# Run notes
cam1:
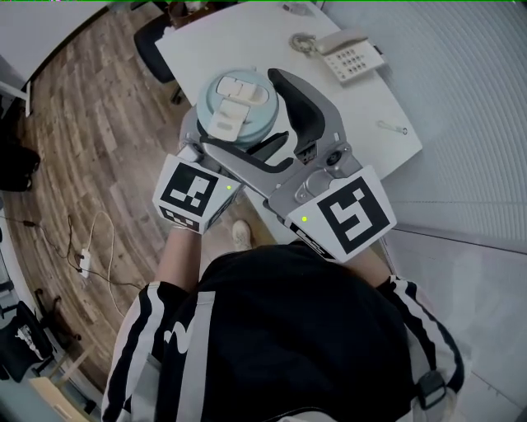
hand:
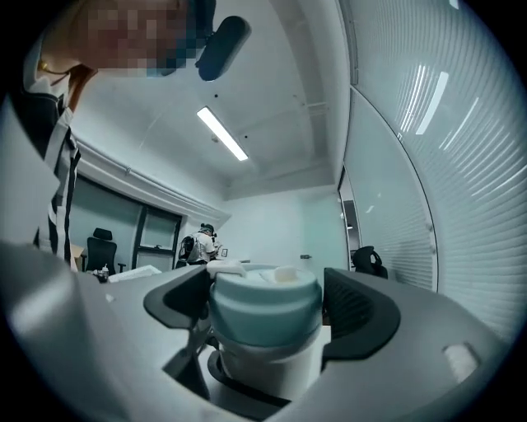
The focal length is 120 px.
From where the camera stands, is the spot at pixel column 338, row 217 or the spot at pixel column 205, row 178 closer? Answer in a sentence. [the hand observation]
Between the spot at pixel column 338, row 217 and the spot at pixel column 205, row 178, the one that comes first in depth is the spot at pixel column 338, row 217.
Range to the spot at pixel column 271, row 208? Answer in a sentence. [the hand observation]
The z-distance from the camera to the spot at pixel column 271, row 208 is 9.7 feet.
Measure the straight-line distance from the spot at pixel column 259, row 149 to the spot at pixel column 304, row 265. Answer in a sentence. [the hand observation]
The distance from the spot at pixel column 259, row 149 to the spot at pixel column 304, row 265 is 9.2 feet.
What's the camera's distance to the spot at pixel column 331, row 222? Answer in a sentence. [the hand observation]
From where the picture was taken, the spot at pixel column 331, row 222 is about 7.5 feet away.
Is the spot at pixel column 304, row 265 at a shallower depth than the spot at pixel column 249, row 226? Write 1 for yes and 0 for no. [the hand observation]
1
